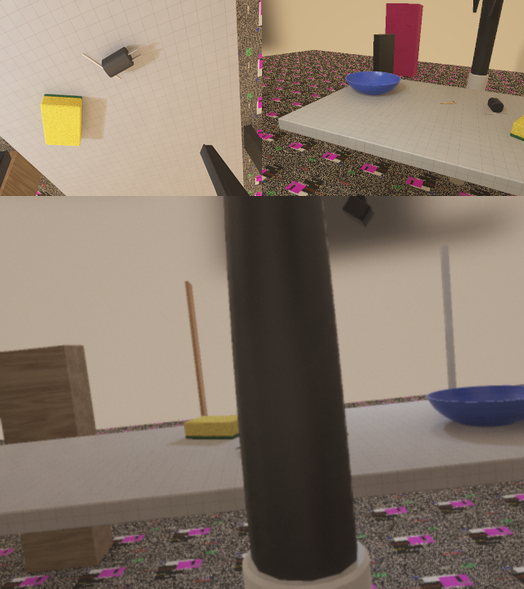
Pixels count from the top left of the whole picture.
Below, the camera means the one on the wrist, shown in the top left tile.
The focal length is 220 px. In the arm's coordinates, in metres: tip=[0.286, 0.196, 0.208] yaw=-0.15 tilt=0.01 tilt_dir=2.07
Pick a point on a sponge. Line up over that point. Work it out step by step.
Sponge: pixel (62, 119)
Spot straight below the gripper: (105, 8)
Offset right in the picture ≈ -0.084 m
Offset up in the picture ≈ -0.192 m
Picture right, in the arm's axes = (cos(yaw), sin(yaw)) = (cos(-0.15), sin(-0.15)) = (0.989, -0.149)
Picture up, in the arm's axes = (-sin(yaw), cos(yaw)) = (0.149, 0.989)
Move = offset right * picture right + offset up * picture up = -0.084 * (0.989, -0.149) + (-0.192) * (0.149, 0.989) = (-0.112, -0.177) m
Goal = tip + move = (0.286, 0.196) + (-0.112, -0.177) = (0.174, 0.019) m
Length of the move = sqrt((-0.112)^2 + (-0.177)^2) = 0.209 m
Lined up already (within 0.02 m)? 0.209 >= 0.02, so no
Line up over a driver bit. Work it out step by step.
Driver bit: pixel (96, 63)
Spot straight below the gripper: (105, 8)
Offset right in the picture ≈ -0.016 m
Offset up in the picture ≈ -0.090 m
Picture right, in the arm's axes = (cos(yaw), sin(yaw)) = (cos(-0.15), sin(-0.15)) = (0.989, -0.149)
Picture up, in the arm's axes = (-sin(yaw), cos(yaw)) = (0.149, 0.989)
Move = offset right * picture right + offset up * picture up = -0.016 * (0.989, -0.149) + (-0.090) * (0.149, 0.989) = (-0.029, -0.087) m
Goal = tip + move = (0.286, 0.196) + (-0.029, -0.087) = (0.257, 0.109) m
Length of the move = sqrt((-0.029)^2 + (-0.087)^2) = 0.092 m
Lined up already (within 0.02 m)? 0.092 >= 0.02, so no
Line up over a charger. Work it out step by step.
Charger: pixel (118, 61)
Spot straight below the gripper: (105, 8)
Offset right in the picture ≈ 0.021 m
Offset up in the picture ≈ -0.071 m
Picture right, in the arm's axes = (cos(yaw), sin(yaw)) = (cos(-0.15), sin(-0.15)) = (0.989, -0.149)
Picture up, in the arm's axes = (-sin(yaw), cos(yaw)) = (0.149, 0.989)
Move = offset right * picture right + offset up * picture up = 0.021 * (0.989, -0.149) + (-0.071) * (0.149, 0.989) = (0.010, -0.073) m
Goal = tip + move = (0.286, 0.196) + (0.010, -0.073) = (0.296, 0.123) m
Length of the move = sqrt(0.010^2 + (-0.073)^2) = 0.074 m
Lined up already (within 0.02 m)? 0.074 >= 0.02, so no
